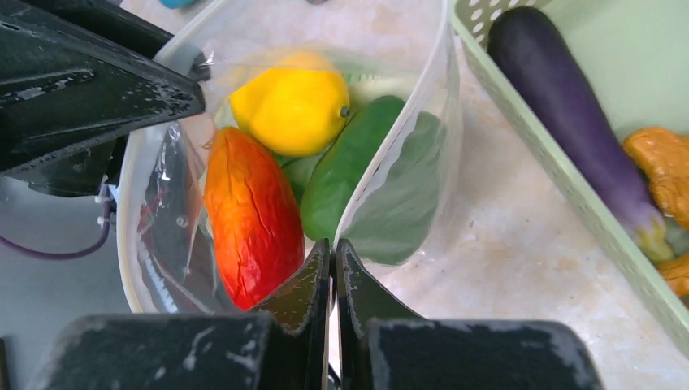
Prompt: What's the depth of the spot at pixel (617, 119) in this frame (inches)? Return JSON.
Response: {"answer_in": 10.0}

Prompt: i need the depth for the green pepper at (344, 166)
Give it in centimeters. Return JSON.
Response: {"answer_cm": 19.1}

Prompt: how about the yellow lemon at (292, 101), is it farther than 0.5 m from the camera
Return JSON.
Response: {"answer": false}

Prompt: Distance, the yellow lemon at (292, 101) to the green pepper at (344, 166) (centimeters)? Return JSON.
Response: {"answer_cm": 4.7}

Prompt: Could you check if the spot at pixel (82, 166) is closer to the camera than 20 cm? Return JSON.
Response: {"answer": false}

